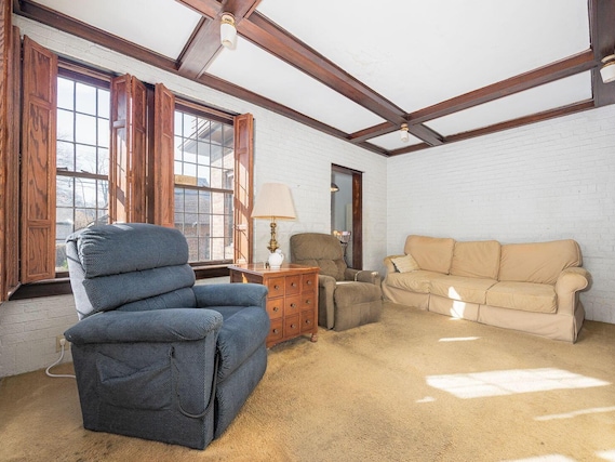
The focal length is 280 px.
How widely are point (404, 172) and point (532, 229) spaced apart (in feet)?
6.92

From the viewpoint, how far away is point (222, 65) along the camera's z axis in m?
2.61

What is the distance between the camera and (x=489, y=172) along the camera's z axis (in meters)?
3.98

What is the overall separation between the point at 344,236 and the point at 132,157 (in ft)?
11.4

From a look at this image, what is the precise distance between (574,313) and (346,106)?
3.21 metres

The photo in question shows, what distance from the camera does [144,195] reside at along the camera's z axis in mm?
2469

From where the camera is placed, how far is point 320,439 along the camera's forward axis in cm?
141

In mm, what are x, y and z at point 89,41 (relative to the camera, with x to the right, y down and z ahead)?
(-1685, -1465, 2233)

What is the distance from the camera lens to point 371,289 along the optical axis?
314 cm

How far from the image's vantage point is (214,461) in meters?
1.27

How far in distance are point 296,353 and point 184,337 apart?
1.35 m

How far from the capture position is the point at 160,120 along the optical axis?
249 centimetres

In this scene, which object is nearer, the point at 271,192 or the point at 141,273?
the point at 141,273

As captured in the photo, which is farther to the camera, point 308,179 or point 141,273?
point 308,179

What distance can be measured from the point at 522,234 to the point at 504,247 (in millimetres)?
346

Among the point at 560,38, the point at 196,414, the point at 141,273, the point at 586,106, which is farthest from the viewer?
the point at 586,106

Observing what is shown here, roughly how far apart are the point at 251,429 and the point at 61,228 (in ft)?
6.92

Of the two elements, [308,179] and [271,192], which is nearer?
[271,192]

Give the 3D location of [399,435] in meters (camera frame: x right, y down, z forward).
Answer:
(0.48, 1.06, 1.43)

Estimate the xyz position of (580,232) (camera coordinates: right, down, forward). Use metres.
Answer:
(3.32, 0.01, 3.26)

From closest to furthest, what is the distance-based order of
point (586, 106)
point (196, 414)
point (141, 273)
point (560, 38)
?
1. point (196, 414)
2. point (141, 273)
3. point (560, 38)
4. point (586, 106)

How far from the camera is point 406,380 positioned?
6.43 feet

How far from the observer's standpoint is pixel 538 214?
11.7ft
